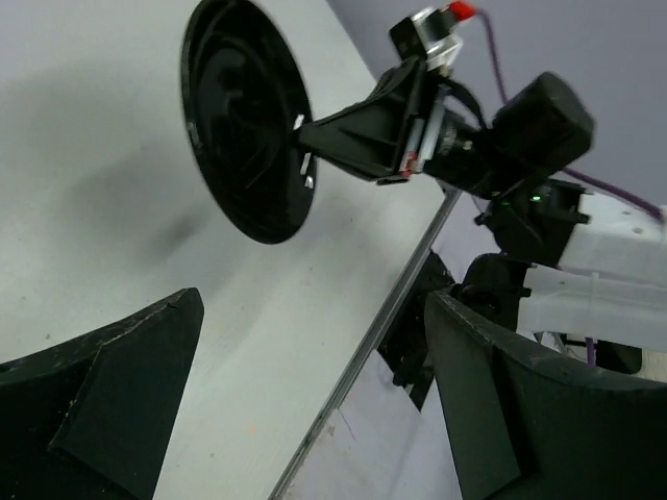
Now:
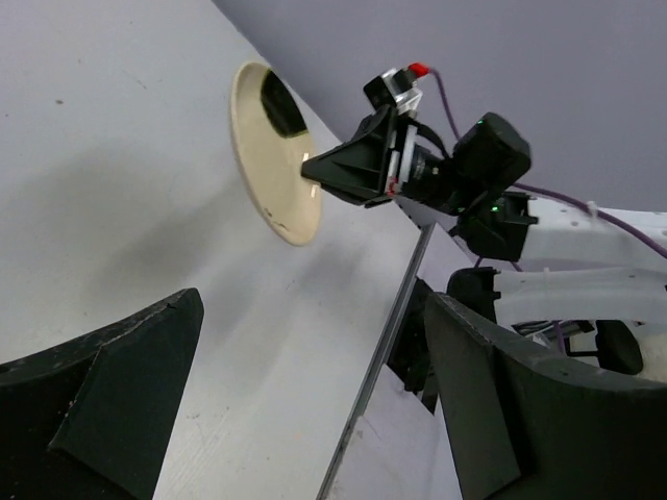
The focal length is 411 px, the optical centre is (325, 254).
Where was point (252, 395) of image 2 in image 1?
[205, 375]
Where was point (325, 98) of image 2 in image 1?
[360, 14]
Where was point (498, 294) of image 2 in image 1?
[528, 291]
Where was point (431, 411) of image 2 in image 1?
[419, 409]
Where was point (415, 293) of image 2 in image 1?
[425, 269]
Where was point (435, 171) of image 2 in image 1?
moved
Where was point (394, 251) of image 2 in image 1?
[409, 215]
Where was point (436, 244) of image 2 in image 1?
[460, 214]
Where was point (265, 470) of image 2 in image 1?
[206, 468]
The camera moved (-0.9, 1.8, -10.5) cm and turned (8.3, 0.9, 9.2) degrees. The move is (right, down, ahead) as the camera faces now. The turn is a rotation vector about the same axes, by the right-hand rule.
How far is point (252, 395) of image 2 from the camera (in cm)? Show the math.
In image 1: (205, 375)
Lens distortion: small
Corrected for the turn = (205, 375) rotated by (-8.3, -0.9, -9.2) degrees = (218, 463)
Parallax in y = 463 - 395 = 68 px
Pixels from centre = 463 - 254 = 209 px
Depth = (focal length · move down - pixels from centre · move ahead) / parallax = (411 · 1.8 - 209 · (-10.5)) / 68 = (739.8 - (-2194.5)) / 68 = 2934.3 / 68 = 43.2 cm
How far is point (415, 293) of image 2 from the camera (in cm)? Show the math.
In image 1: (425, 269)
Lens distortion: small
Corrected for the turn = (425, 269) rotated by (-8.3, -0.9, -9.2) degrees = (425, 313)
Parallax in y = 313 - 293 = 20 px
Pixels from centre = 313 - 254 = 59 px
Depth = (focal length · move down - pixels from centre · move ahead) / parallax = (411 · 1.8 - 59 · (-10.5)) / 20 = (739.8 - (-619.5)) / 20 = 1359.3 / 20 = 68.0 cm
